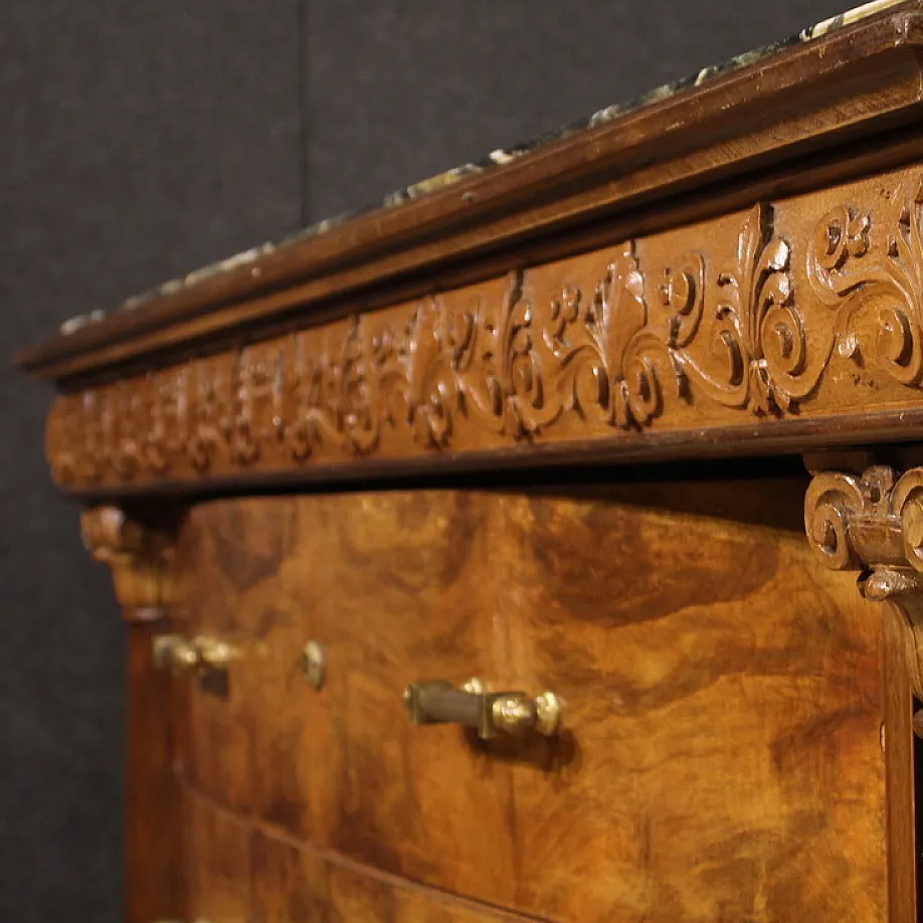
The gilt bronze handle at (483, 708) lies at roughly five feet from the camera.
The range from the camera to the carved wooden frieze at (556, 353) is four feet.
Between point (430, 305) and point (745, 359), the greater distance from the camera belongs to point (430, 305).
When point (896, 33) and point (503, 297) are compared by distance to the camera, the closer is point (896, 33).
